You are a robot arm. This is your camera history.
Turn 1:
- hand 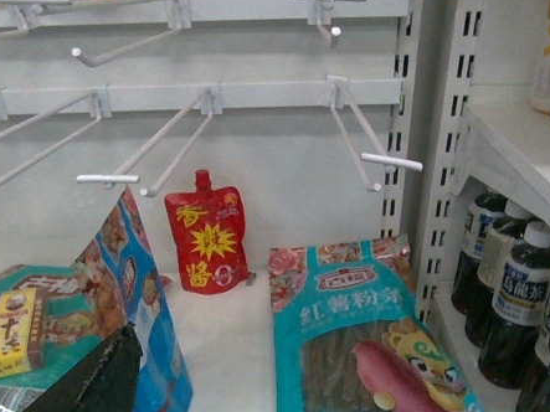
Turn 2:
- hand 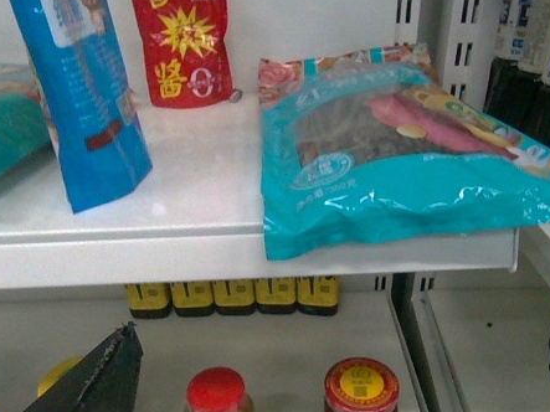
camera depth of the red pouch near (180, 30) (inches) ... 21.8
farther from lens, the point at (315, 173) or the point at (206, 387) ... point at (206, 387)
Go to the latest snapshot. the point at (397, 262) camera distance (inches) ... 12.1
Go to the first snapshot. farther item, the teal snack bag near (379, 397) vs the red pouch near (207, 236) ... red pouch
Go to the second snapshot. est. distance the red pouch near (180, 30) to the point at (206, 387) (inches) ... 14.7
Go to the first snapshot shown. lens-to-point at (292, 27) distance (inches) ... 23.5
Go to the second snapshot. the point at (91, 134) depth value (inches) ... 13.2
